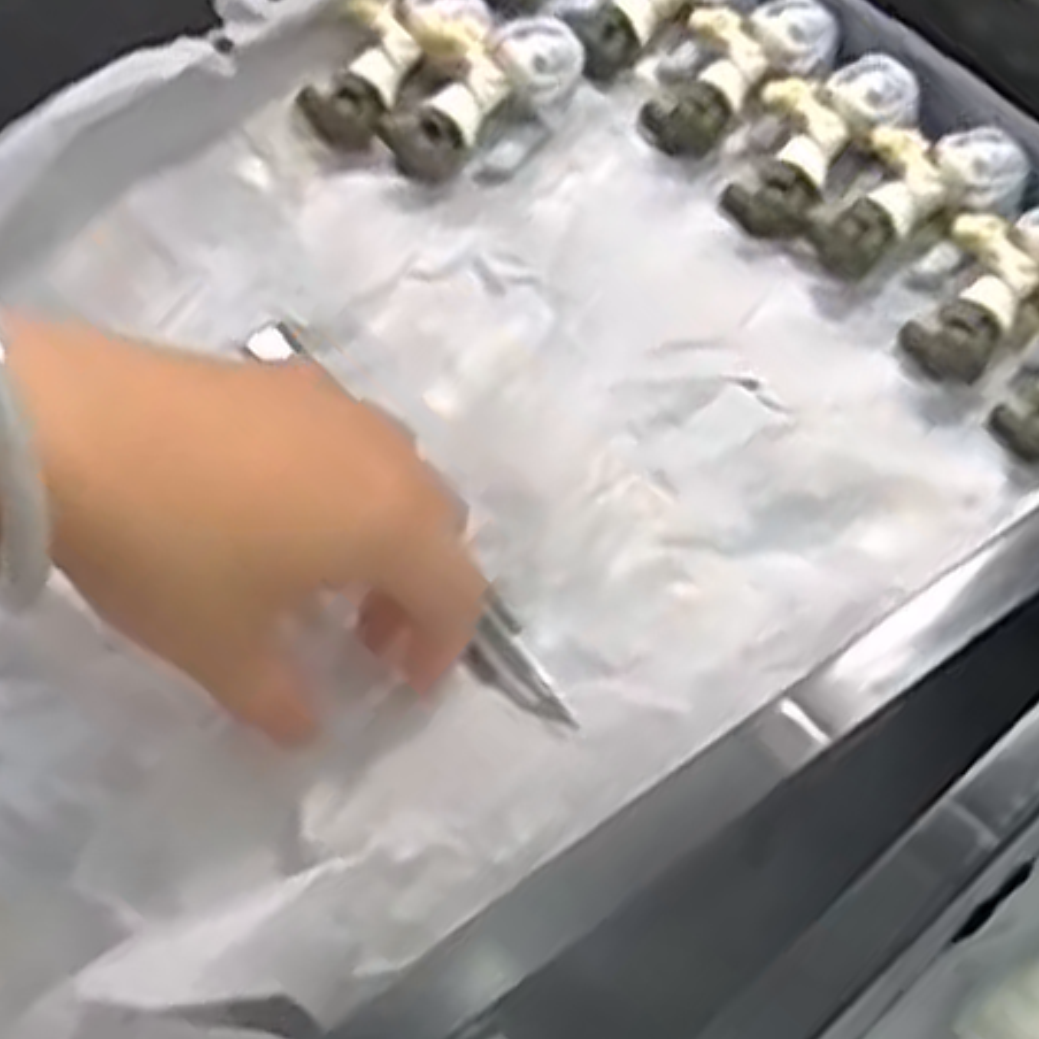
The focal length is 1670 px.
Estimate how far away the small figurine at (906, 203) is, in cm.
47.7
